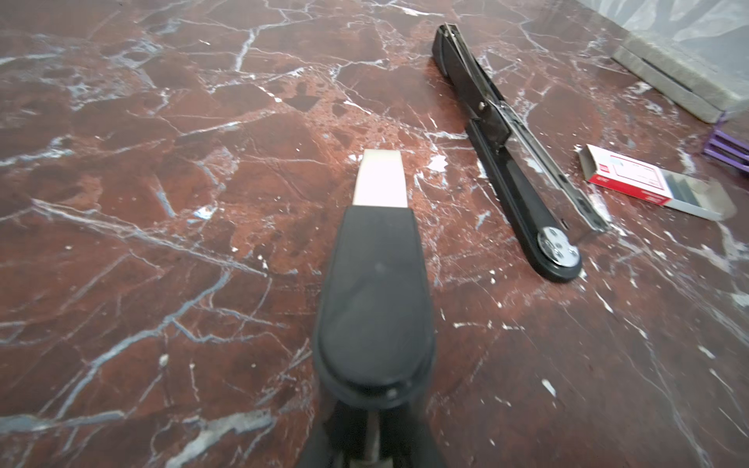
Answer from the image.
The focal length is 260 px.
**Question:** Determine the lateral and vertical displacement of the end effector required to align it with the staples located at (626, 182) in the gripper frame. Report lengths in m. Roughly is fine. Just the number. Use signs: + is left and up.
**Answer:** [-0.22, 0.02]

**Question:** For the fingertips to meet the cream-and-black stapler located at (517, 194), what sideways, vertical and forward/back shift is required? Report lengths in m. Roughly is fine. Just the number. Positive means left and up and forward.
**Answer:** [-0.11, 0.02, 0.13]

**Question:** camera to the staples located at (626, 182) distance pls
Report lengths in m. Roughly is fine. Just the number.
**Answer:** 0.23

